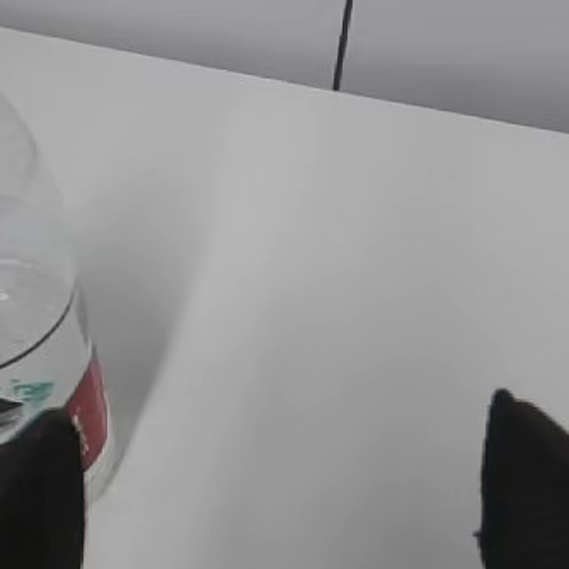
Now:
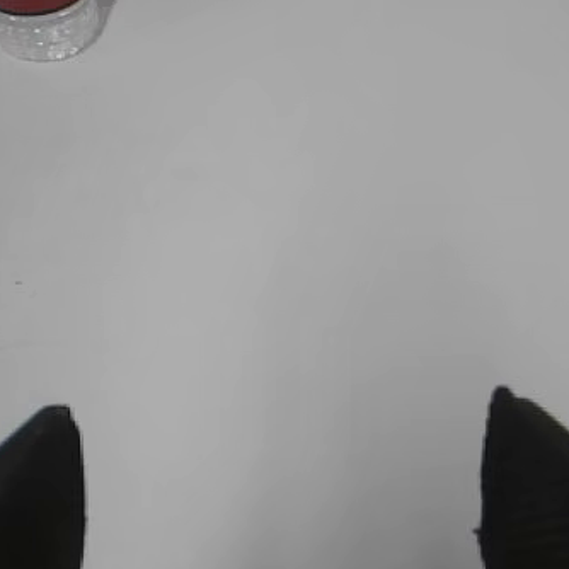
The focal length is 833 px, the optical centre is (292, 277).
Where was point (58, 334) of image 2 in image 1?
out of view
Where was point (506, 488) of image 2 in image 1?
on the gripper
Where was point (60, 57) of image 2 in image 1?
hidden
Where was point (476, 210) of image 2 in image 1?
out of view
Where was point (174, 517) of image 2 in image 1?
out of view
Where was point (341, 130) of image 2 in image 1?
out of view
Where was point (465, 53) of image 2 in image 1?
out of view
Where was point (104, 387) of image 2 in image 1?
out of view
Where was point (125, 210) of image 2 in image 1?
out of view
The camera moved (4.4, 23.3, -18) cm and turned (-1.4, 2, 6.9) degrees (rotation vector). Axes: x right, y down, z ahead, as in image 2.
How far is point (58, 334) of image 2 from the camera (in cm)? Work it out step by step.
Same point in image 1: out of view, so can't triangulate
Depth: about 38.7 cm
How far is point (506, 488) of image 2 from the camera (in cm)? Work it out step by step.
Same point in image 1: it moves with the camera, so can't triangulate
Depth: about 11.2 cm
